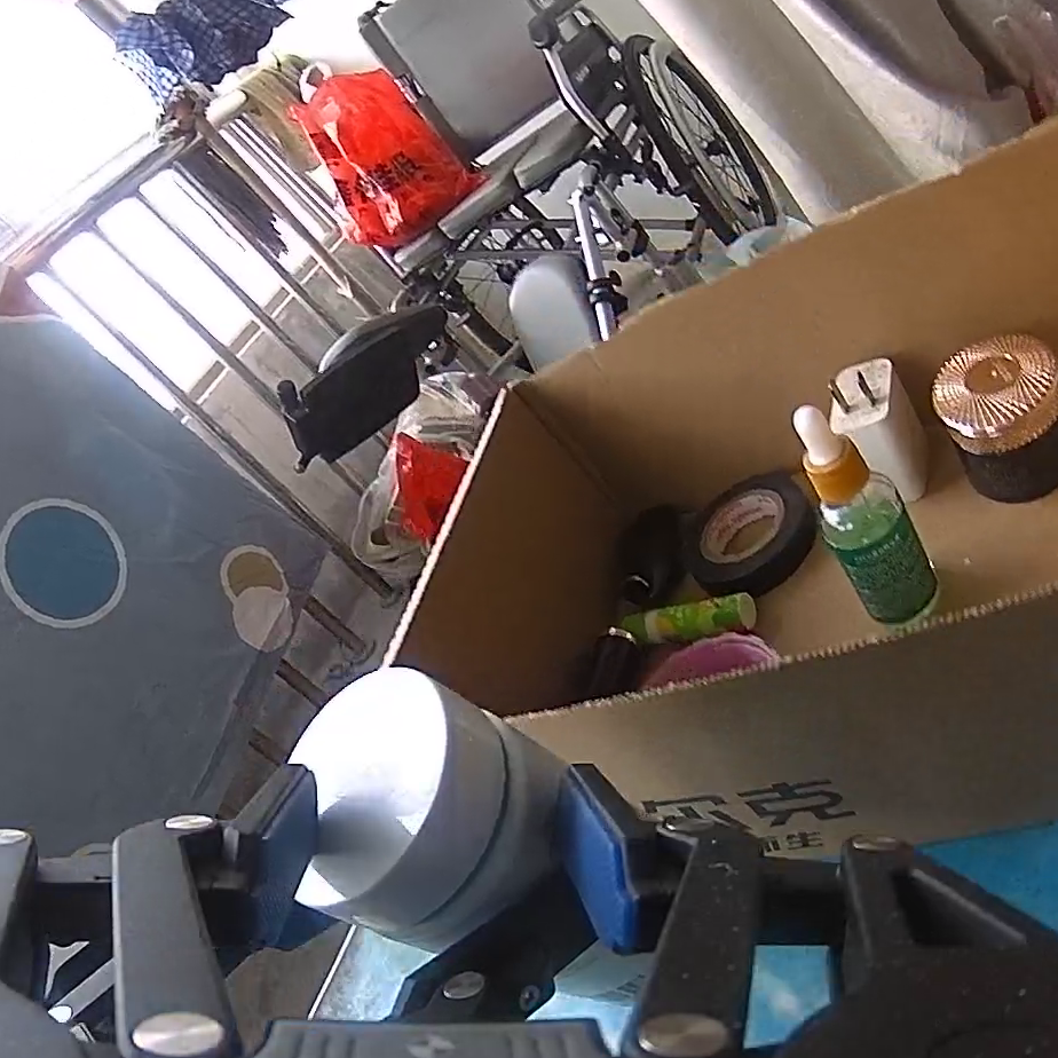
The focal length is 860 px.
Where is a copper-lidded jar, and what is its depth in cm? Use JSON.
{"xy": [1004, 423], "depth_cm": 26.9}
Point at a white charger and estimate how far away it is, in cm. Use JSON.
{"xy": [884, 434], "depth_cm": 32.0}
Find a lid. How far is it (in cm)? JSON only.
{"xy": [397, 802], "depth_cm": 13.4}
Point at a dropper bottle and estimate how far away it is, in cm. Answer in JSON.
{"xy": [873, 537], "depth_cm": 27.8}
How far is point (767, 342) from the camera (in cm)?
36.4
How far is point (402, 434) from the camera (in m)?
1.493
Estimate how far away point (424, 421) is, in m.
1.684
